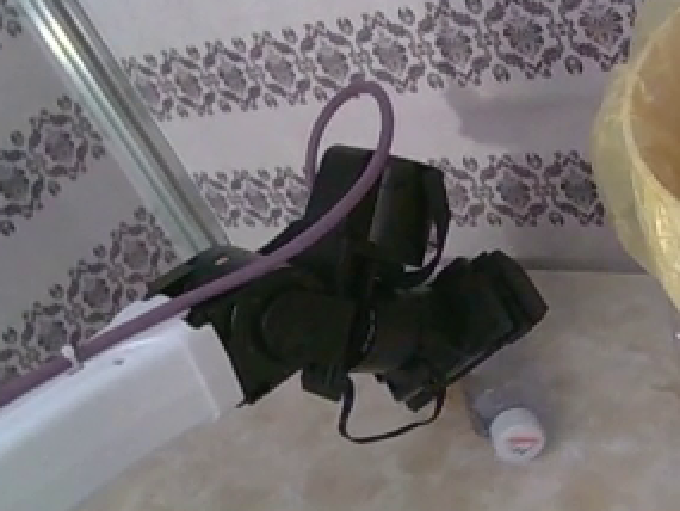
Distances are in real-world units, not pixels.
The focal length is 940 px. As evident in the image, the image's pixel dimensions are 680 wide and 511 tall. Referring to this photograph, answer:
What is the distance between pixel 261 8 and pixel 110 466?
44.4cm

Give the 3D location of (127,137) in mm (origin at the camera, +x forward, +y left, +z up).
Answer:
(948, 204, 115)

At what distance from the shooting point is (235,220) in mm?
994

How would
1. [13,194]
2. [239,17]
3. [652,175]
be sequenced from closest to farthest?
[652,175]
[239,17]
[13,194]

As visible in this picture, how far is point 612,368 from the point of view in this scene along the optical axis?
639mm

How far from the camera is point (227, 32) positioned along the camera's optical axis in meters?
0.811

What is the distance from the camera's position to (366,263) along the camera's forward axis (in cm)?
49.8

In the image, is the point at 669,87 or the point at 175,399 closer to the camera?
the point at 669,87

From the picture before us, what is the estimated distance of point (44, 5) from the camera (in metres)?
0.880

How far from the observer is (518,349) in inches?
27.59

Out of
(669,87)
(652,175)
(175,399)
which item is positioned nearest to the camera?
(652,175)

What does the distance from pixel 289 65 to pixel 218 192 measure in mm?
220

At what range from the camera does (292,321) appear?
1.514 ft

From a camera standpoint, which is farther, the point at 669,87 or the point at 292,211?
the point at 292,211

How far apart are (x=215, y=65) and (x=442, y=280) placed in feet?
1.175

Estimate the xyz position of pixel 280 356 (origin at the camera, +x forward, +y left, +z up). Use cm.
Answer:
(46.1, 2.8, -4.9)

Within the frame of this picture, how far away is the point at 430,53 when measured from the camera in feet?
2.303

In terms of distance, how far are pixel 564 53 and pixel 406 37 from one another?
0.417ft

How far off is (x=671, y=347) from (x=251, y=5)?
1.393 ft

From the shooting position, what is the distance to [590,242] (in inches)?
28.91

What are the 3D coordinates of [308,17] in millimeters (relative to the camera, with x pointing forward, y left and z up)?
(748, 23, 186)

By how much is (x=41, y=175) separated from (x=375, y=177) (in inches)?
19.88
